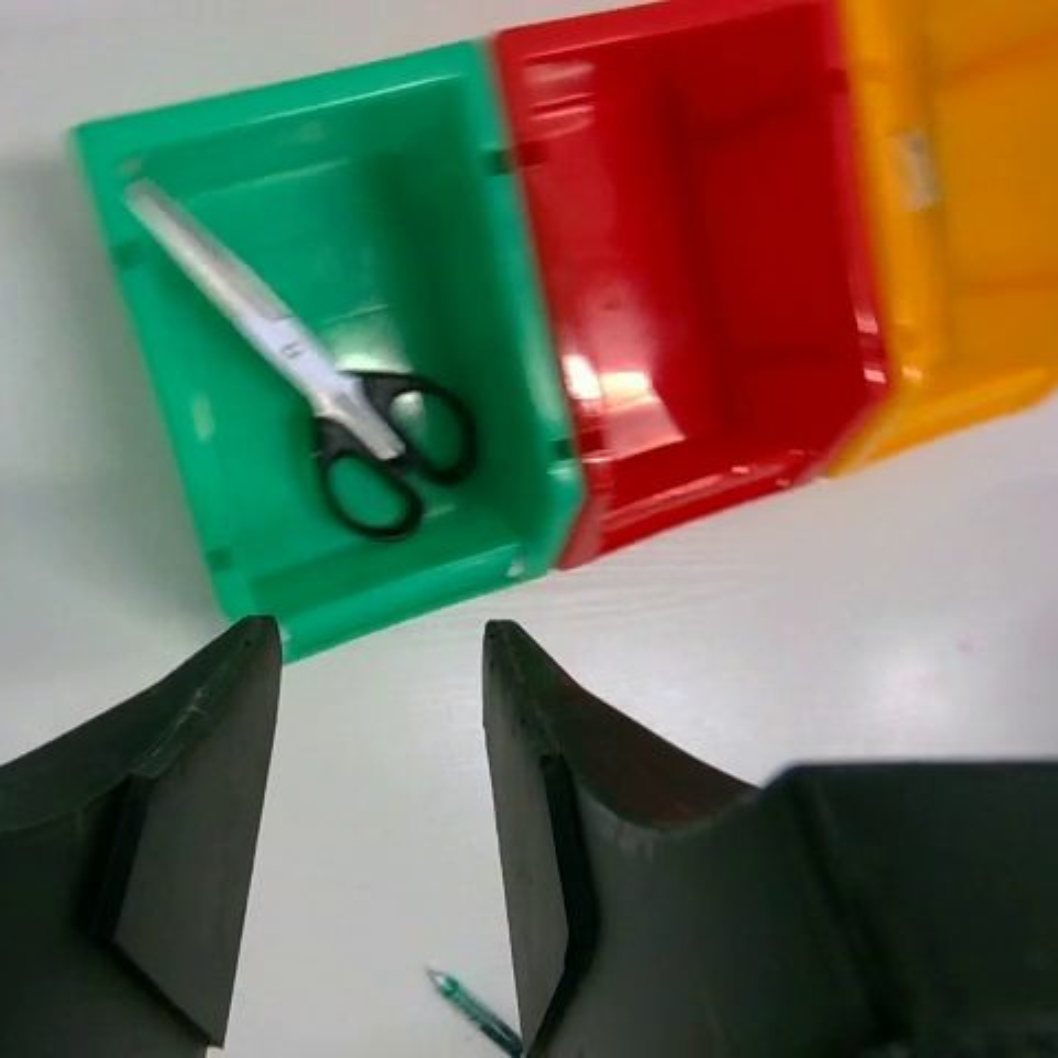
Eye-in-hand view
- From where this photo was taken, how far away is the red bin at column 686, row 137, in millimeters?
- It's about 332 mm away.
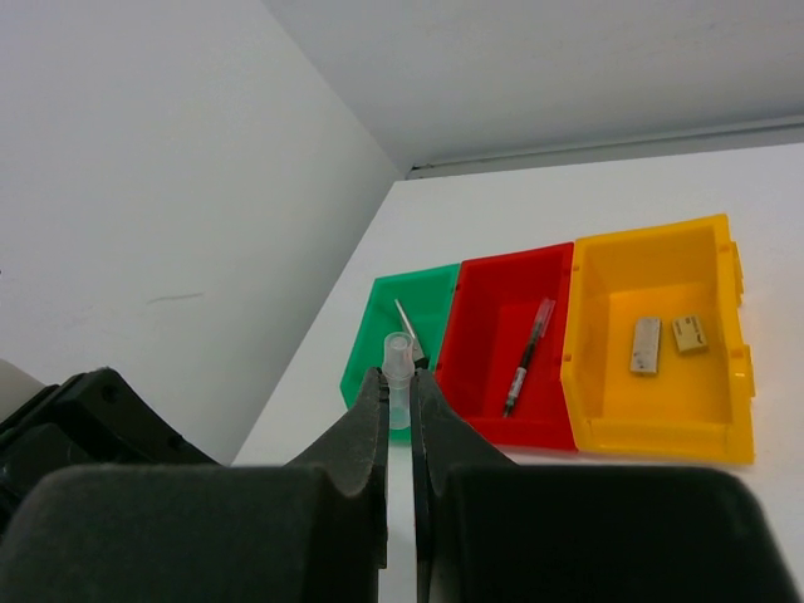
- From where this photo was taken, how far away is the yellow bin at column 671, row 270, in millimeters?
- It's about 437 mm away.
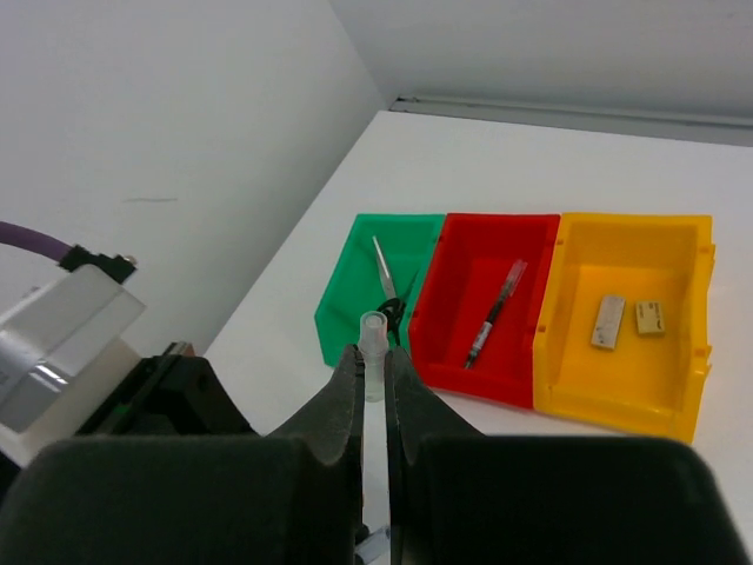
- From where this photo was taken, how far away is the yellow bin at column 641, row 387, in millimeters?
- It's about 402 mm away.
